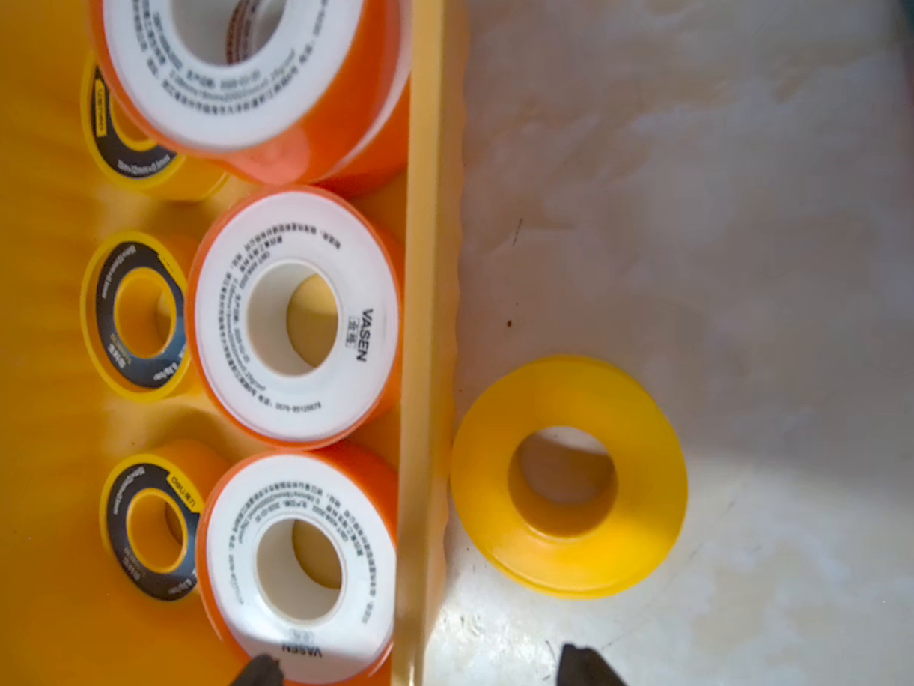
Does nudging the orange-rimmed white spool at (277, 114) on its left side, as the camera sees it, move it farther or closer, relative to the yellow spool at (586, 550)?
closer
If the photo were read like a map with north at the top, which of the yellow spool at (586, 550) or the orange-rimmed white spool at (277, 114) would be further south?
the yellow spool
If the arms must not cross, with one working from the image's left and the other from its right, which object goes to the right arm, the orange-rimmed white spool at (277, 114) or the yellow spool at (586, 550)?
the yellow spool
